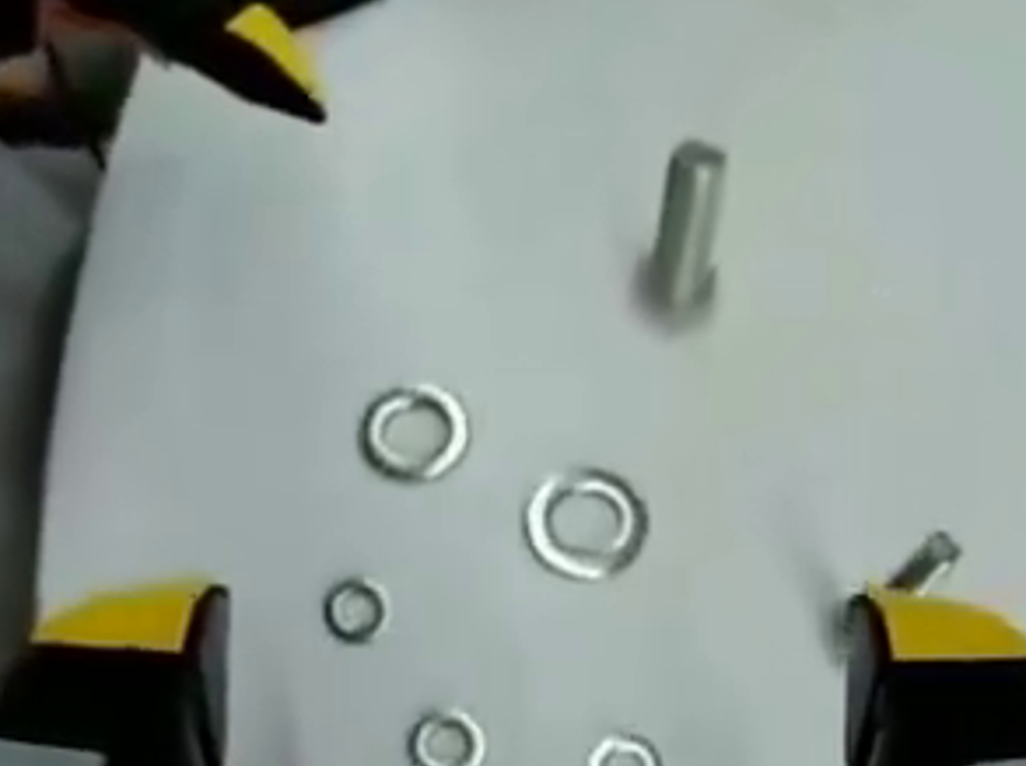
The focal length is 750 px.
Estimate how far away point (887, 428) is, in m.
0.23
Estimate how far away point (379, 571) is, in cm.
20.0
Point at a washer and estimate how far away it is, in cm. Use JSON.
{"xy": [418, 400], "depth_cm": 24.4}
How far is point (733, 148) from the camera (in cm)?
35.0
